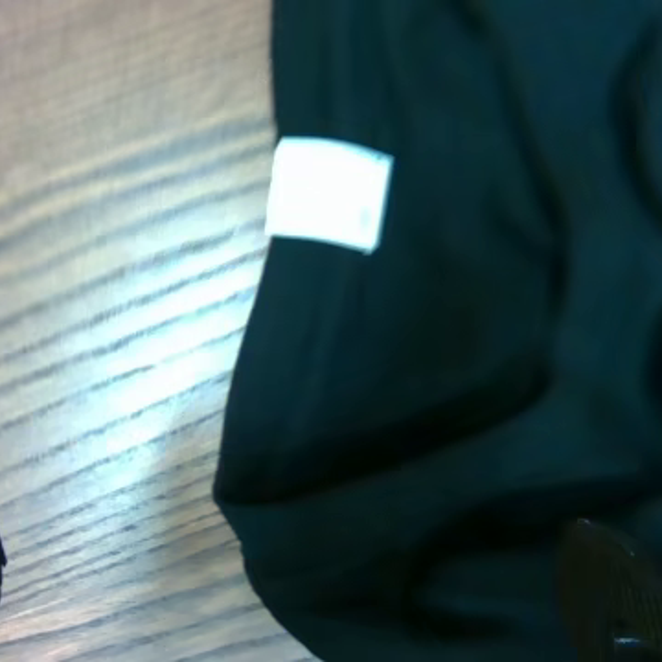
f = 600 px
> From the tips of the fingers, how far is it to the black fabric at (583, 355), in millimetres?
120
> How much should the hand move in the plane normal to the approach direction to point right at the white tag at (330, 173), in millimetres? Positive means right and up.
[14, 40]
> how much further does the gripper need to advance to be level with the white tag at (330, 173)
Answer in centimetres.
10.4
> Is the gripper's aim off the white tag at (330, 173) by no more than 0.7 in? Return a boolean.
False
